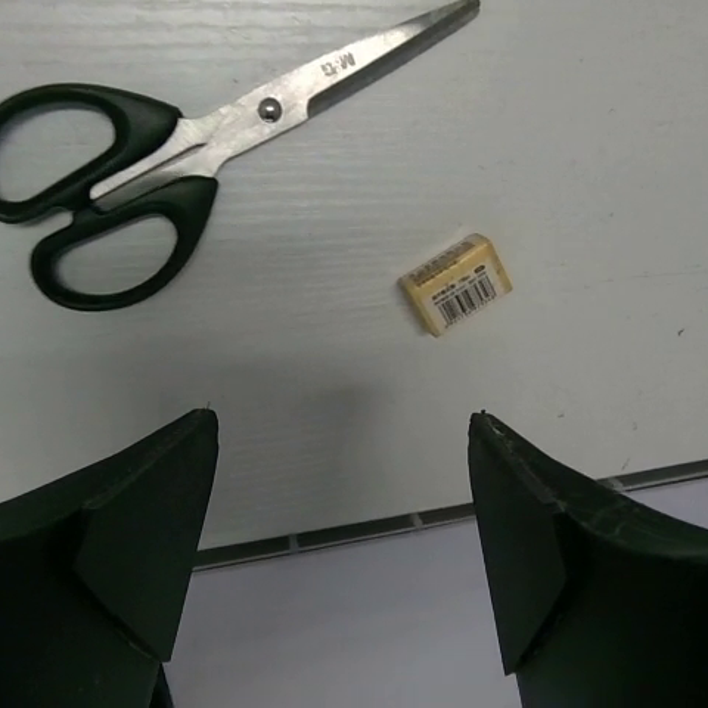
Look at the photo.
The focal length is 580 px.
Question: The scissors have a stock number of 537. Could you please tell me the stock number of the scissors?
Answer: The stock number of the scissors is 537.

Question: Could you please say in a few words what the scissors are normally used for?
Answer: Cutting paper and similar materials

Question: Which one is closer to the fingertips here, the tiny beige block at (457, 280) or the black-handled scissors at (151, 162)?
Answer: the tiny beige block

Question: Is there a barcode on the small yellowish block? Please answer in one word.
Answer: Yes

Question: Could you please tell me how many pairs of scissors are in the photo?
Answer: There is one pair of scissors.

